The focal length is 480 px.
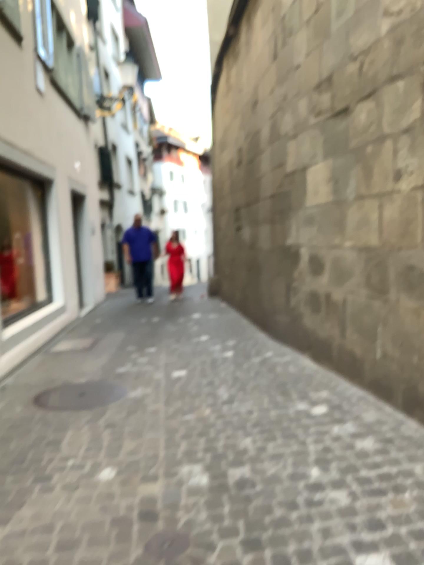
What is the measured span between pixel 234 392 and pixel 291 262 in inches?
61.5

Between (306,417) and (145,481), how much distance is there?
3.69 ft

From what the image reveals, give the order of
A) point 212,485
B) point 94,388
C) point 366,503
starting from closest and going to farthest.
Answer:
1. point 366,503
2. point 212,485
3. point 94,388

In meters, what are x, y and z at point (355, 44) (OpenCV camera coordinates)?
(1.02, -1.63, 3.36)

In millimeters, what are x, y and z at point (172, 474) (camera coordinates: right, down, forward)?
(-198, 1014, 2439)

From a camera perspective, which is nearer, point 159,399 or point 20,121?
point 159,399

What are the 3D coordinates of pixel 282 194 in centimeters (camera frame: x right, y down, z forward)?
(72, -83, 482)

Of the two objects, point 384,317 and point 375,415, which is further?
point 384,317

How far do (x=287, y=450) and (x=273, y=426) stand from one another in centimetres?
33

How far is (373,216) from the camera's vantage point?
321 cm

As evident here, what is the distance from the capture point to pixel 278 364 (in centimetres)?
422

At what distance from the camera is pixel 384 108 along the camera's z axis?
3035 millimetres

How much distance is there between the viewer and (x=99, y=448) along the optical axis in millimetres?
2805

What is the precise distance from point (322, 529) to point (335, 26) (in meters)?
3.40

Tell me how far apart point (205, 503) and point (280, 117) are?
3.85 m

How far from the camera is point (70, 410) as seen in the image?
343 cm

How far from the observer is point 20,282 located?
4.57 metres

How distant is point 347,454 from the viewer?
8.12 feet

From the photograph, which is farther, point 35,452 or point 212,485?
point 35,452

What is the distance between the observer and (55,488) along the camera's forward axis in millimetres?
2377

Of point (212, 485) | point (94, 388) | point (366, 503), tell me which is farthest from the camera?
point (94, 388)

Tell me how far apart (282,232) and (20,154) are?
2.70 metres

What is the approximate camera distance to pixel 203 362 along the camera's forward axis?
457 cm
